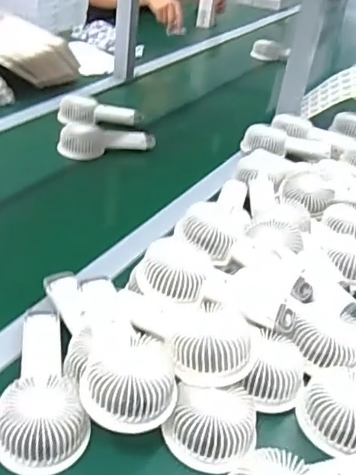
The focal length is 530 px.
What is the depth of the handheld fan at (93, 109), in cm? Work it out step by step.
Opposite edges: (57, 114), (141, 117)
Actual size ≈ 18.2 cm
Size in pixels = sqrt((141 - 57)^2 + (117 - 114)^2) = 84 px
Depth = focal length * actual size / size in pixels = 530 * 18.2 / 84 = 114.8 cm
